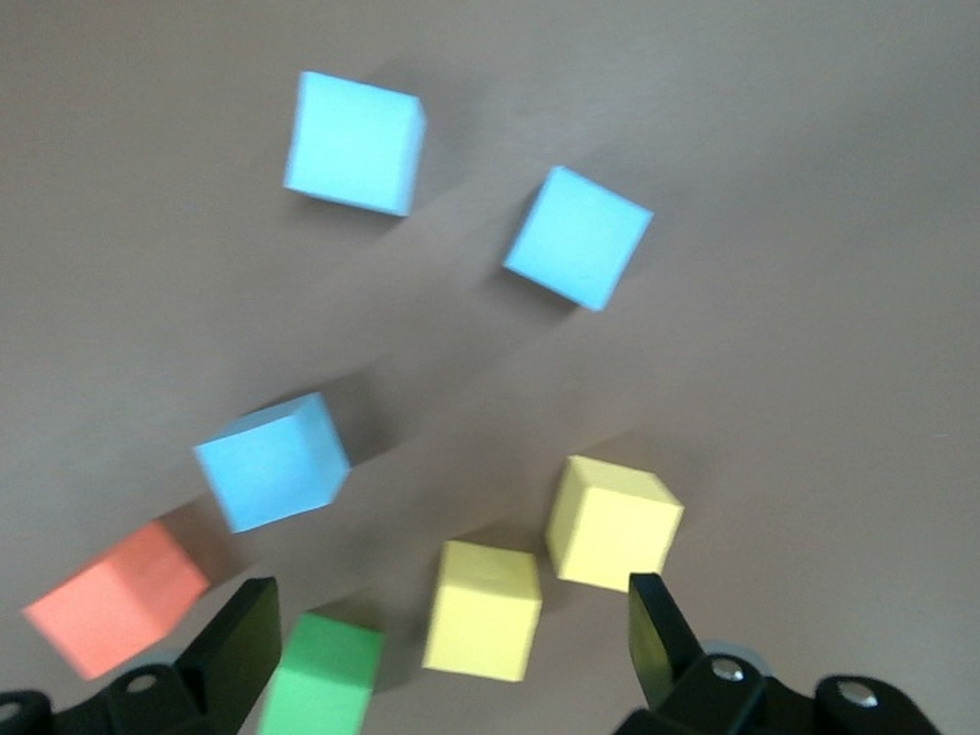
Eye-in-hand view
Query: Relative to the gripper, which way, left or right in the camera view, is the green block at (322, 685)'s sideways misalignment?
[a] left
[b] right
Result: [a]
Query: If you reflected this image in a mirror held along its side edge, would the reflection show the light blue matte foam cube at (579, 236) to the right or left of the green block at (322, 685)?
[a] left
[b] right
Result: [a]
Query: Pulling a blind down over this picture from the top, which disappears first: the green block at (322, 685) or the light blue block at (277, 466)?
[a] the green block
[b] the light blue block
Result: [b]
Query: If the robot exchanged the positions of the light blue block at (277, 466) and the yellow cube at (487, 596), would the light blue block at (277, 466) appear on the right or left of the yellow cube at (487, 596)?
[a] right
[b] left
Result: [a]
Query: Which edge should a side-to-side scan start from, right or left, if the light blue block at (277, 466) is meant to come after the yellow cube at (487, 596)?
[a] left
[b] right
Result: [b]
